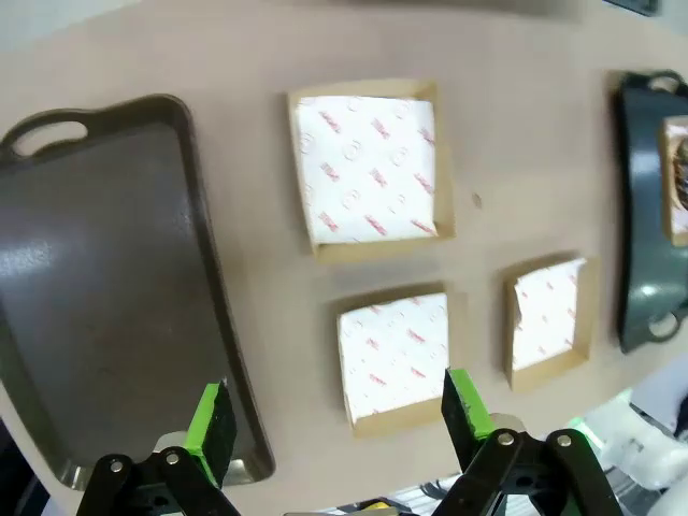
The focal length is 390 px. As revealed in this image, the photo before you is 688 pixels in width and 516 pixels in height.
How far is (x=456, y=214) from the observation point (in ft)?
1.218

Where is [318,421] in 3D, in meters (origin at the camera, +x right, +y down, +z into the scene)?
(-0.026, 0.171, 0.395)

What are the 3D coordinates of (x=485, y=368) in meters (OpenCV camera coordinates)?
(0.166, 0.123, 0.424)

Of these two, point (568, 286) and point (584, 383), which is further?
point (584, 383)

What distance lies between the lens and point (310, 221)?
33.4 centimetres

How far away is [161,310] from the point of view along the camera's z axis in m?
0.330

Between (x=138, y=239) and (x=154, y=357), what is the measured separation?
11.6cm

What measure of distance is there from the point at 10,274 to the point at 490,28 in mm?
554

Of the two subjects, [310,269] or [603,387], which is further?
[603,387]

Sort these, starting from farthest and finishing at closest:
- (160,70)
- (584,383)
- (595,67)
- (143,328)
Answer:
(584,383)
(595,67)
(143,328)
(160,70)

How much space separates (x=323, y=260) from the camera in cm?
35.2

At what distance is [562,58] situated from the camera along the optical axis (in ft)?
1.172

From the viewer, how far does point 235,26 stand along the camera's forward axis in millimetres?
290

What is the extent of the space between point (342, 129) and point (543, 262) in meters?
0.270

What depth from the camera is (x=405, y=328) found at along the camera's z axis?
38.7 cm

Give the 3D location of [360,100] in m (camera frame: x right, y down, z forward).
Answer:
(0.015, -0.143, 0.323)

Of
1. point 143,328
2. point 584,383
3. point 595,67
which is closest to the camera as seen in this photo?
point 143,328

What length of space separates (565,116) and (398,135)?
0.703 feet

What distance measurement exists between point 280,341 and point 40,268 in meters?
0.252

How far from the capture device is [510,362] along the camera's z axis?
414mm

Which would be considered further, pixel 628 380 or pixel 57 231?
pixel 628 380

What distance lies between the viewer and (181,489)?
3.01 inches

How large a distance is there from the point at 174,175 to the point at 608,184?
0.492 m
